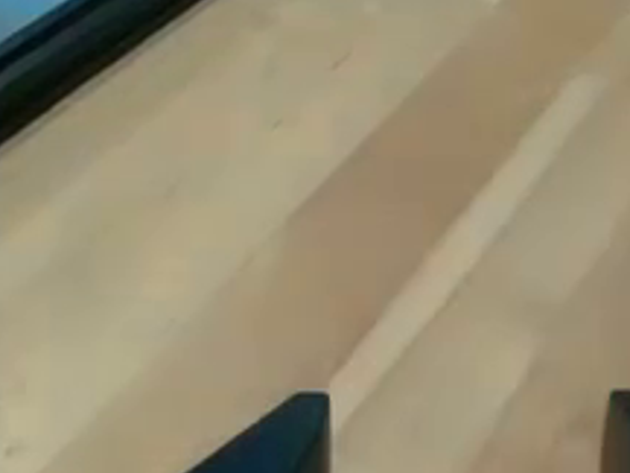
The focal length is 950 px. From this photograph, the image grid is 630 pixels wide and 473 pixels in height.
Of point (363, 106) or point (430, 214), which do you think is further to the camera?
point (363, 106)

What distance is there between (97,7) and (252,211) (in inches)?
4.36

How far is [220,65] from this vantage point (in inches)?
14.65

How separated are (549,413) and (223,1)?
227 mm

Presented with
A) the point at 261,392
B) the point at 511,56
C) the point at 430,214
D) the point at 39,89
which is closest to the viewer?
the point at 261,392

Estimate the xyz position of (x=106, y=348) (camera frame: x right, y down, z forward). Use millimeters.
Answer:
(-60, 33, 279)

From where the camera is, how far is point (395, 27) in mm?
394

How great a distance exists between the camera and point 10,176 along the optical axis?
1.070ft

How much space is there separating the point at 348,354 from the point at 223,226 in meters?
0.065

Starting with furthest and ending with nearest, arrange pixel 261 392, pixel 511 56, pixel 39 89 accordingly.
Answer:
pixel 511 56, pixel 39 89, pixel 261 392

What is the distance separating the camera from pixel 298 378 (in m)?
0.274

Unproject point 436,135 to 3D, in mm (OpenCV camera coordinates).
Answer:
(45, -37, 348)

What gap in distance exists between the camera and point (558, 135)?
35.1 cm

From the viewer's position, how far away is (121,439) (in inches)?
10.16

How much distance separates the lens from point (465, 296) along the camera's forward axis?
0.296m

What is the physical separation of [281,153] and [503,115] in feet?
0.286

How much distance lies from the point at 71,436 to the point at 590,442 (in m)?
0.144

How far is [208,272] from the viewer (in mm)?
300

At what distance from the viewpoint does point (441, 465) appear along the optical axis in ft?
0.835

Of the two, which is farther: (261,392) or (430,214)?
(430,214)

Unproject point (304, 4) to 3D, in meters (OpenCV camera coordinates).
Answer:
(-0.003, -0.097, 0.403)
